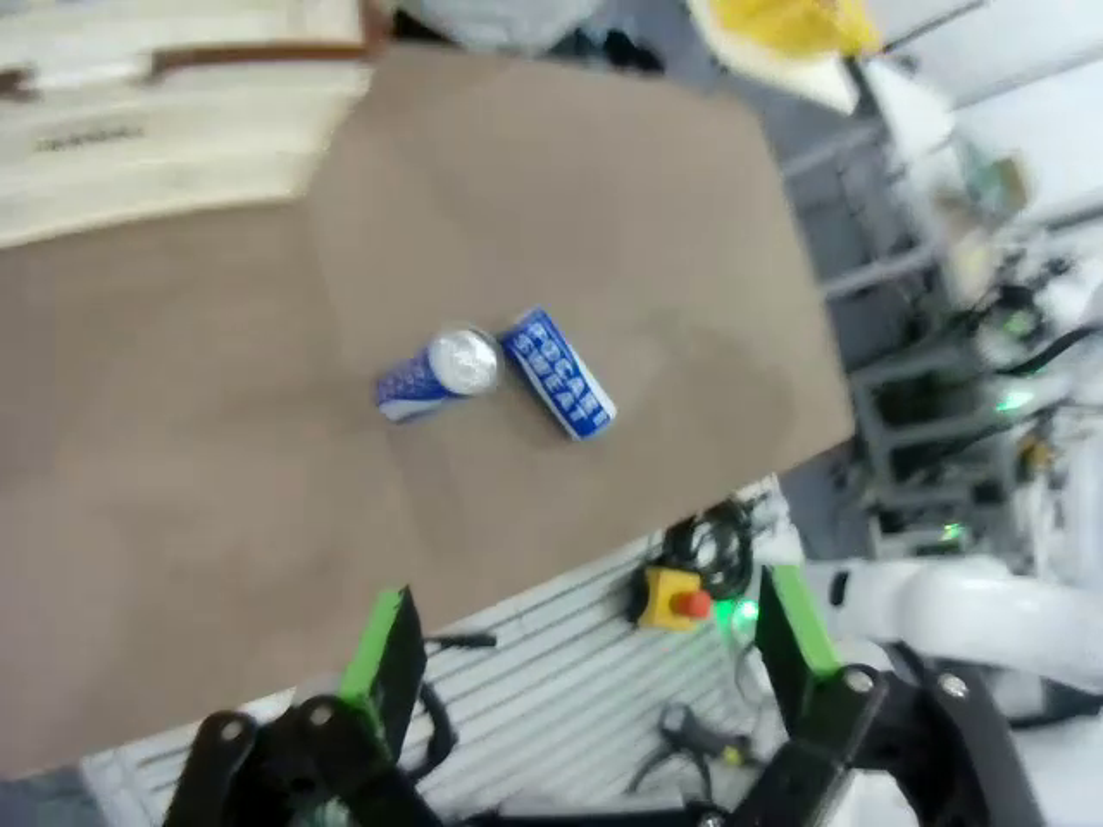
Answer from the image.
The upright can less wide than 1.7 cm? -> No
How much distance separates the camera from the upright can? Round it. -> Around 42 cm.
